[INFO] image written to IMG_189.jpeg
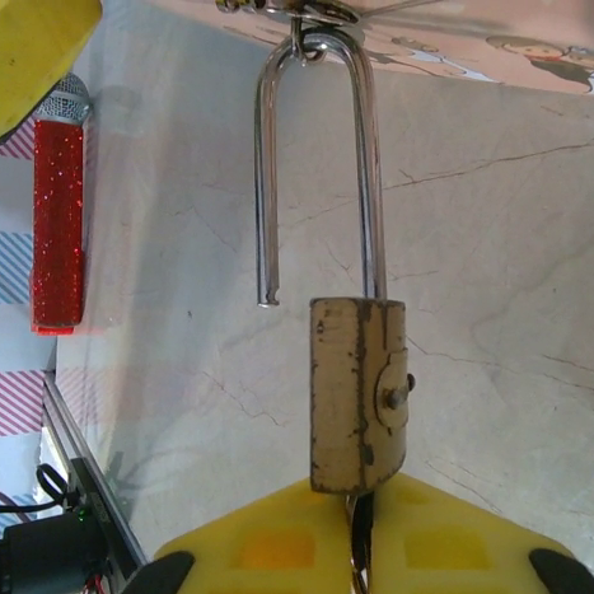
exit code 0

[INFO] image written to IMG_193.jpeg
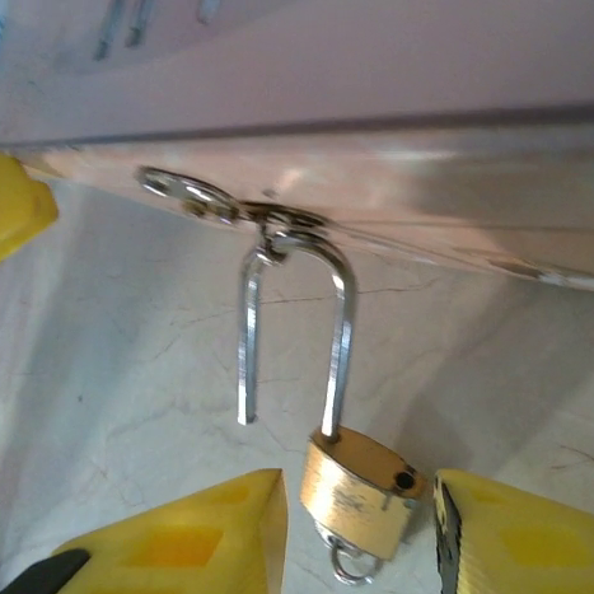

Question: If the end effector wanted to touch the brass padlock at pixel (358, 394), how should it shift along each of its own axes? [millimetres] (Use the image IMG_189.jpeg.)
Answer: The move is 1 mm to the left, 31 mm up and 11 mm back.

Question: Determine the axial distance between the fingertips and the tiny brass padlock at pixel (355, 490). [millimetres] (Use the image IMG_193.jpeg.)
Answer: 18 mm or so.

